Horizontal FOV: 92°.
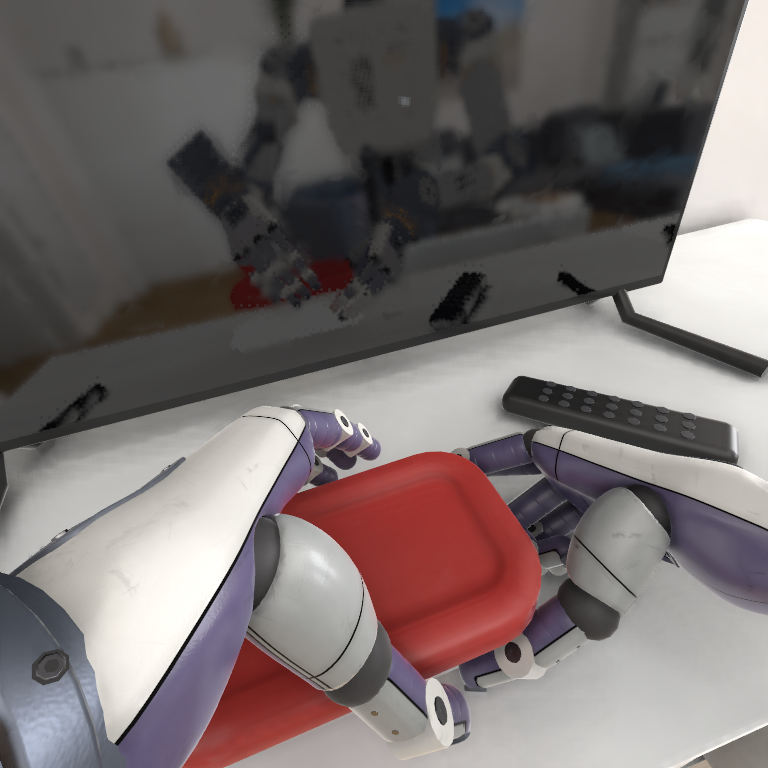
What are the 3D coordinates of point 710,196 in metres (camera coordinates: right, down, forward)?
(0.555, -0.319, 0.625)

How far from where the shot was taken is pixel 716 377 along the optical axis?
0.331 m

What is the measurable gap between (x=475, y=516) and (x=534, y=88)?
0.314 meters

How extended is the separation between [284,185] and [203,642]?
286mm

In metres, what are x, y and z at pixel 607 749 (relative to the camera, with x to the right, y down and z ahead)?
(0.094, 0.154, 0.155)

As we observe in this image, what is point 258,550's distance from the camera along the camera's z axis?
86 millimetres

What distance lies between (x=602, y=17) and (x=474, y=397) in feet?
0.987

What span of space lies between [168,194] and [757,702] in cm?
42.6

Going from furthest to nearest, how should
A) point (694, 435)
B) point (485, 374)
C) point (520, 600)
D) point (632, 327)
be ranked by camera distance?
1. point (632, 327)
2. point (485, 374)
3. point (694, 435)
4. point (520, 600)

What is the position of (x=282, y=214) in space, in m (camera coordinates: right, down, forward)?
(-0.078, -0.130, 0.282)

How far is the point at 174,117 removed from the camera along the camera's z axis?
0.776 ft

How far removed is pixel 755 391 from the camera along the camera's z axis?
1.019ft

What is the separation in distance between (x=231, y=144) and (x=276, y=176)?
3.3 centimetres

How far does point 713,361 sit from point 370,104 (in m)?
0.378

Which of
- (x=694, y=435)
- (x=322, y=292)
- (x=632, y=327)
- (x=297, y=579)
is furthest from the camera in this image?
(x=632, y=327)

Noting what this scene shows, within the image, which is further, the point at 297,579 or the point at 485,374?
the point at 485,374

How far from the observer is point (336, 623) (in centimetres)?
9.1

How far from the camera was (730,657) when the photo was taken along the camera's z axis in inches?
6.85

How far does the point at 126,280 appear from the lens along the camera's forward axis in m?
0.279

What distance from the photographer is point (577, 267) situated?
37.6 centimetres

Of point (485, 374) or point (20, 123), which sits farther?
point (485, 374)

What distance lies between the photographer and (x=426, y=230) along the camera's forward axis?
31.6cm

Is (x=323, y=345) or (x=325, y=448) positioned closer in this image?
(x=325, y=448)
